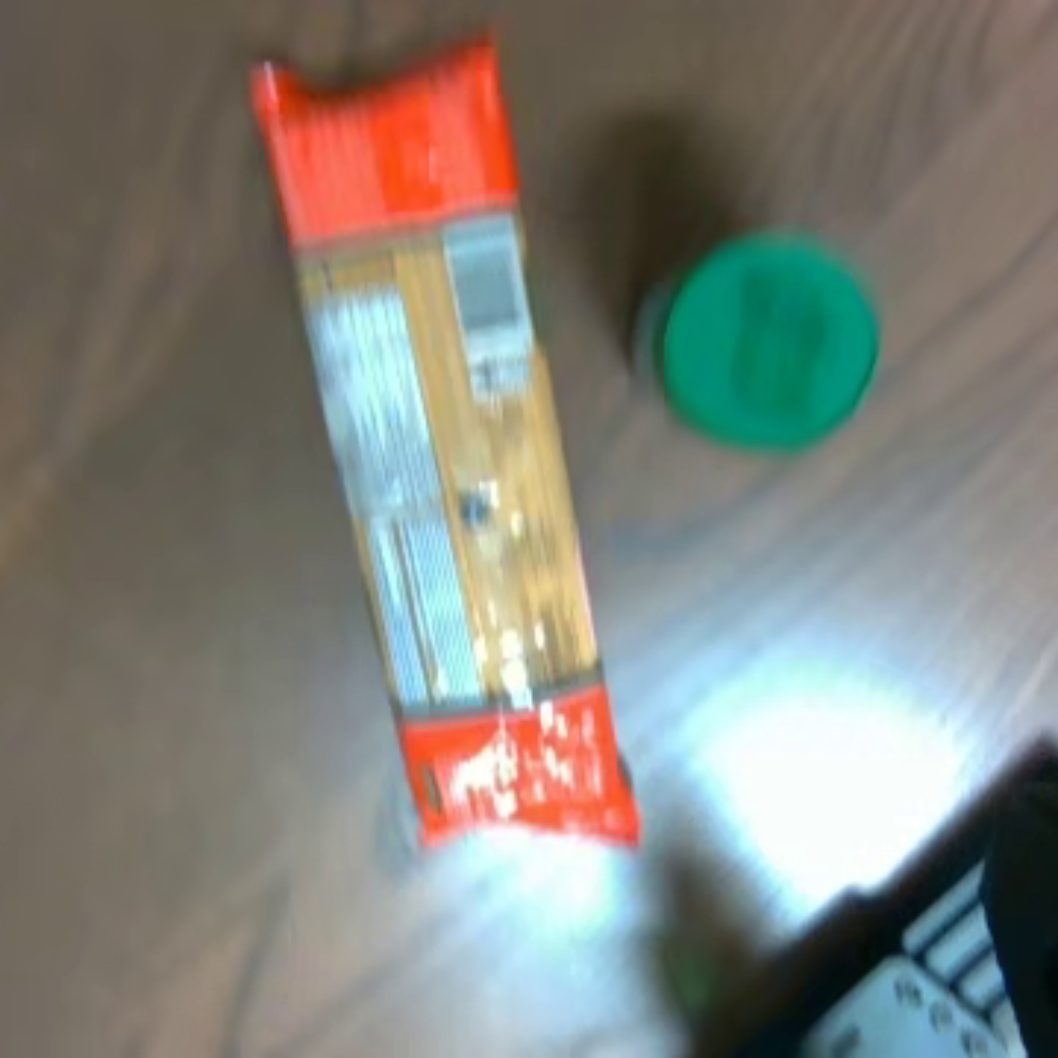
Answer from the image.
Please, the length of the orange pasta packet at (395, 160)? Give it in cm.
About 28.0cm

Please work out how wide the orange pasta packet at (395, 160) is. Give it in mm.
About 83mm

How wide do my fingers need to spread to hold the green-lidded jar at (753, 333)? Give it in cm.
About 6.7cm

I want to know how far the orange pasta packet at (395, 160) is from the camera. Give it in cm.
About 33.3cm

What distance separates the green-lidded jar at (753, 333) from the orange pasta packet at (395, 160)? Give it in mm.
About 140mm

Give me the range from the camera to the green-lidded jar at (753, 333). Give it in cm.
About 28.6cm

